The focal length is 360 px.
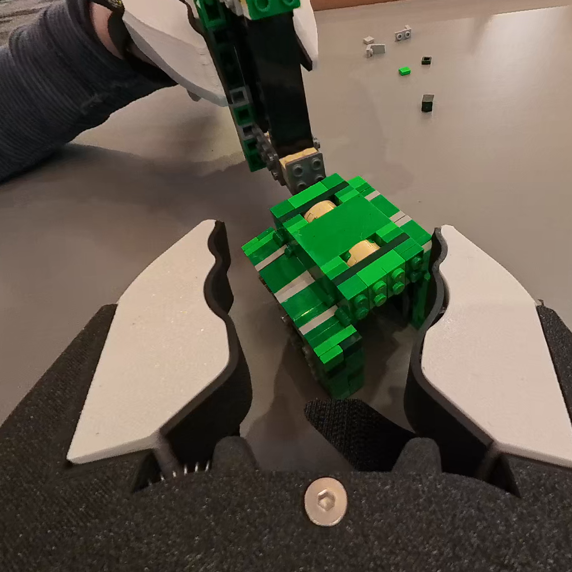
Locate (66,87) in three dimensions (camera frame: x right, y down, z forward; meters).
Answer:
(-0.154, -0.144, 0.268)

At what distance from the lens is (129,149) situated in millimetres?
318

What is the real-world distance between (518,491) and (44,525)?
68 mm

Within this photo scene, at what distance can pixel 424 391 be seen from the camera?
0.227 feet

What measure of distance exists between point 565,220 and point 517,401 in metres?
0.166

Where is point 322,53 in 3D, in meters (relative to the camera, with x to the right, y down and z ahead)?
(0.037, -0.233, 0.337)

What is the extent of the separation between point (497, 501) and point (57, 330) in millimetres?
236

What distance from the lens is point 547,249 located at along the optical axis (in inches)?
6.74

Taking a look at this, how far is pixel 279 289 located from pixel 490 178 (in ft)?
0.516

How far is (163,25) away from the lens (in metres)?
0.145

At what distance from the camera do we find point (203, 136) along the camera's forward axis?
0.304 m

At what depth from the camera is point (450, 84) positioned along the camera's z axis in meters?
0.263

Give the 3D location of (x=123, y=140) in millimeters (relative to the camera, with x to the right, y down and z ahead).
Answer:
(-140, -131, 329)

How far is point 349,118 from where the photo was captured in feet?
0.886

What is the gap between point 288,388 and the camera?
17.2 centimetres

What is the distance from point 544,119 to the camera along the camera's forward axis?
219 mm
